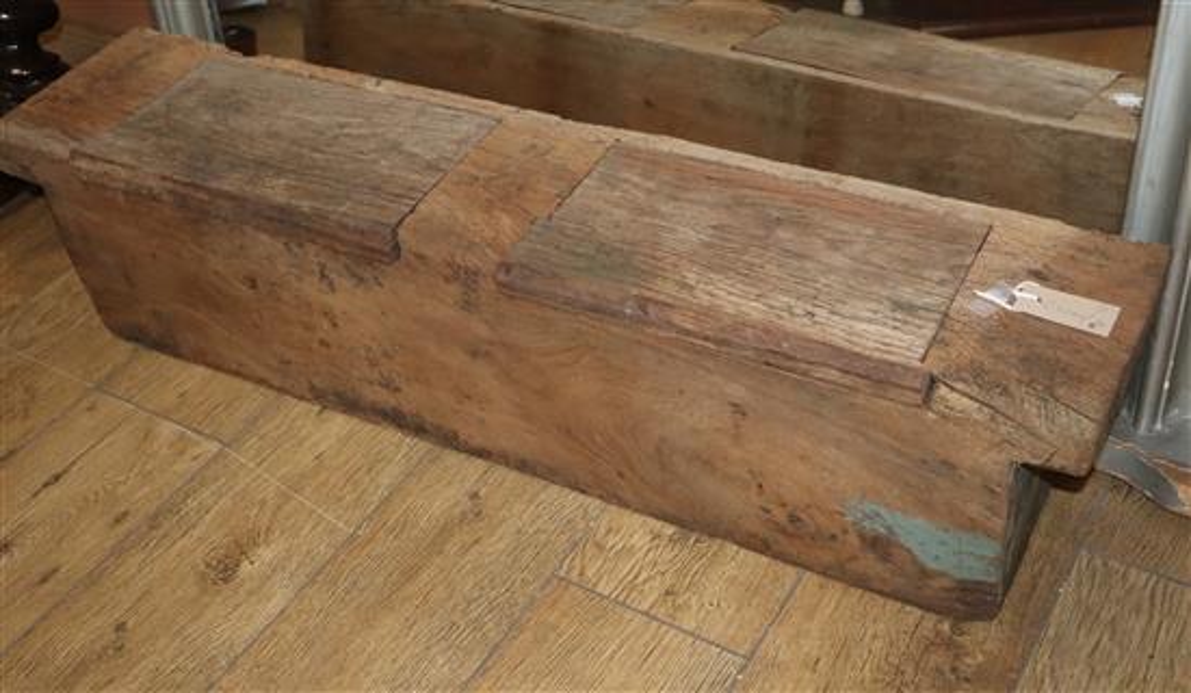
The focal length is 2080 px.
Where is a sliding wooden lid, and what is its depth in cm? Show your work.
Position in the image: (754, 267)
Opposite edges: (533, 228), (949, 302)
Size in the image = √((949 − 533)² + (302 − 228)²) = 423 px
Actual size ≈ 31.2 cm
Depth = focal length × actual size / size in the image = 2080 × 31.2 / 423 = 153.4 cm
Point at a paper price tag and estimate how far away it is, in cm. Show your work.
Position in the image: (1055, 306)
Opposite edges: (977, 291), (1116, 321)
Size in the image = √((1116 − 977)² + (321 − 291)²) = 142 px
Actual size ≈ 10.1 cm
Depth = focal length × actual size / size in the image = 2080 × 10.1 / 142 = 147.9 cm
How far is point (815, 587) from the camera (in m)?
1.638
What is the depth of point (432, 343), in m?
1.676
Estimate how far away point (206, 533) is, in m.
1.720
